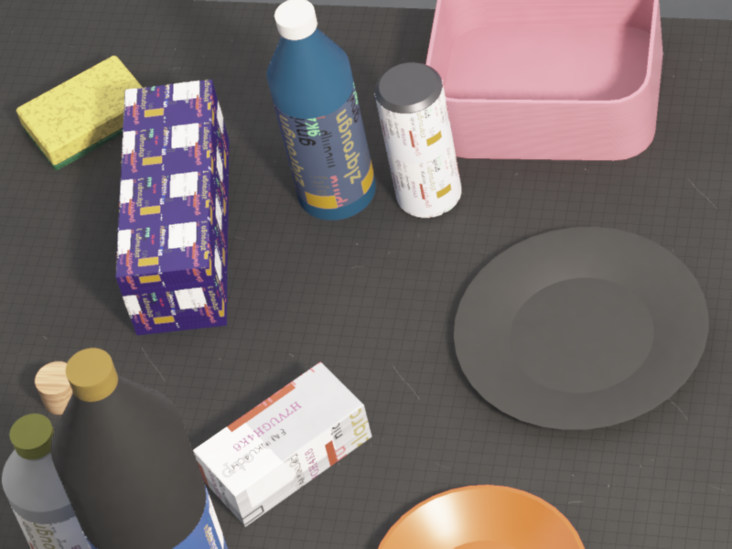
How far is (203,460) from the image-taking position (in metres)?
1.82

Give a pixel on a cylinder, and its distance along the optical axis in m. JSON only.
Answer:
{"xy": [54, 387], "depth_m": 1.900}

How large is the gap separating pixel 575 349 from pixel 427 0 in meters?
1.52

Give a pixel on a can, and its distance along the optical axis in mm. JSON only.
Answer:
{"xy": [418, 139], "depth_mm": 1908}

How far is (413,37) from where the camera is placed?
2115 millimetres

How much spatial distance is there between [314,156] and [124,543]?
0.43m

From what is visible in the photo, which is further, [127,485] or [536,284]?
[536,284]

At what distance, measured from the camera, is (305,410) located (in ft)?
6.01

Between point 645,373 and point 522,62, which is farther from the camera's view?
point 522,62

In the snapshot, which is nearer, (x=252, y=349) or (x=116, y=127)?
(x=252, y=349)

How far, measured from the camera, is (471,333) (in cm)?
189.1

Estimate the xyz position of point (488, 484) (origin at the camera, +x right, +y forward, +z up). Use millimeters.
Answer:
(90, 1819, -155)

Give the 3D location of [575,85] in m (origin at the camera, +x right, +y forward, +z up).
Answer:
(0.174, 2.049, 0.157)

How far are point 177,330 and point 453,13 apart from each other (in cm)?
36.9

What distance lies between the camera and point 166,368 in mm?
1930

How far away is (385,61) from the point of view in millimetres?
2102

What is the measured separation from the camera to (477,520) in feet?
5.86

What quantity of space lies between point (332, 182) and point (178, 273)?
0.506 ft

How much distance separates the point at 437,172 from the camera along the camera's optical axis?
194.3 cm
